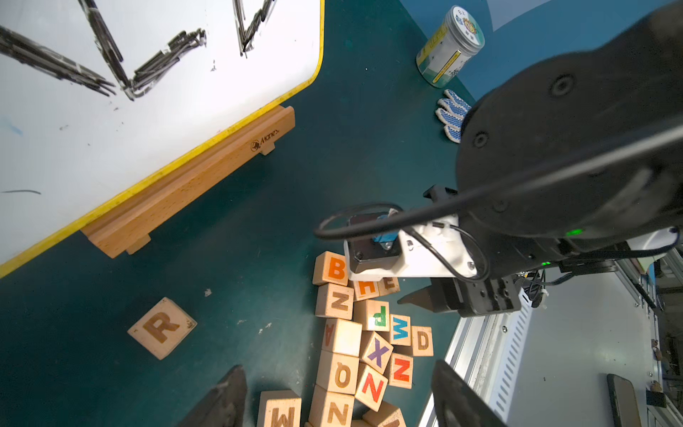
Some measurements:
Measured against the claw, the wooden stand at pixel <192, 182> lies left.
Counting only the direction the gripper points, the wooden stand at pixel <192, 182> is ahead of the jaw tips by 11.5 centimeters.
From the hand camera's perspective, the wooden stand at pixel <192, 182> is offset from the gripper centerline by 3.4 centimeters up.
